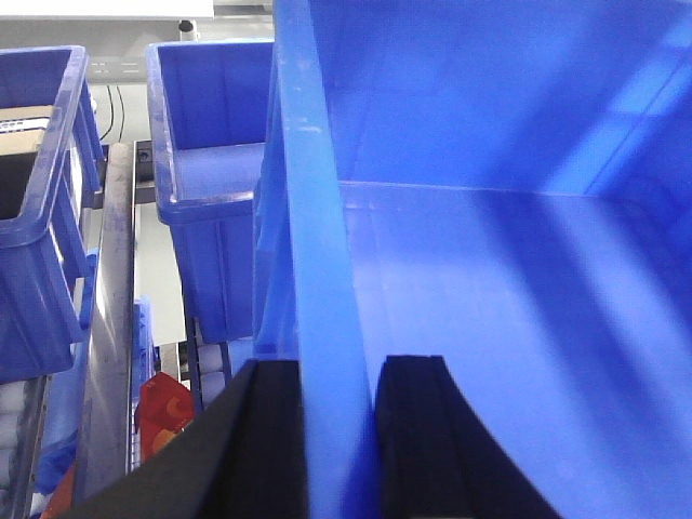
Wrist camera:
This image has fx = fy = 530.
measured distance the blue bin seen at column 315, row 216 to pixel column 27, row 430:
0.441 m.
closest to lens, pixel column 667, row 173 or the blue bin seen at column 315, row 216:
The blue bin seen at column 315, row 216.
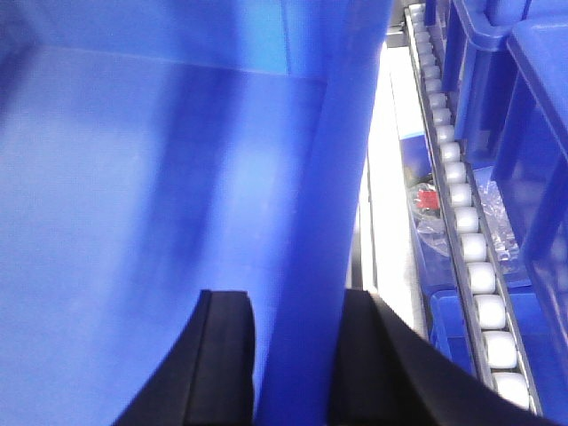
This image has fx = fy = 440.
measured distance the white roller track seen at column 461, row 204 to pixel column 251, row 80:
0.286 m.
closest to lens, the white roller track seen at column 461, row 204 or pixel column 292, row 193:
Pixel column 292, row 193.
